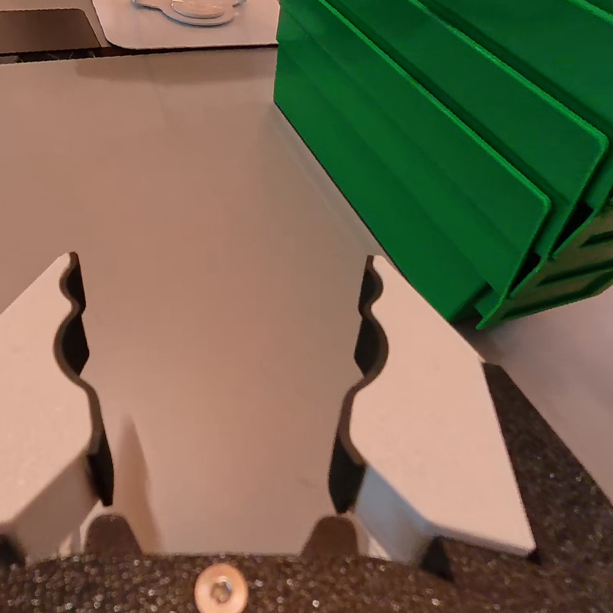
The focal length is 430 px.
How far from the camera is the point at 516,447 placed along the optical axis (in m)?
0.081

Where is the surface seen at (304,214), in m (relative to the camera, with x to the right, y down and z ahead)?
(-0.007, -0.066, 0.315)

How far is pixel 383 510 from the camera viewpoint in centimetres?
7.1

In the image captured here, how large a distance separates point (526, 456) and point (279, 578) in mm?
47

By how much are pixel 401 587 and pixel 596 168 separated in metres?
0.181

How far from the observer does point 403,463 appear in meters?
0.074

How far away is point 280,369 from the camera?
0.235 m

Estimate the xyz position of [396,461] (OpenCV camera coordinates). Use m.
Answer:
(0.013, 0.025, 0.074)

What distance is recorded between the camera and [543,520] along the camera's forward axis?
70 millimetres

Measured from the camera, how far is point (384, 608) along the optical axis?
0.171ft

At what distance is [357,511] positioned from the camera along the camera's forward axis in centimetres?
7.7

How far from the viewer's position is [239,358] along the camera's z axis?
0.759 ft

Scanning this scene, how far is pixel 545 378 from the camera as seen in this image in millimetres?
281

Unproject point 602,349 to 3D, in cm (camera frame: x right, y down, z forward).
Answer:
(17.3, 2.6, 30.6)
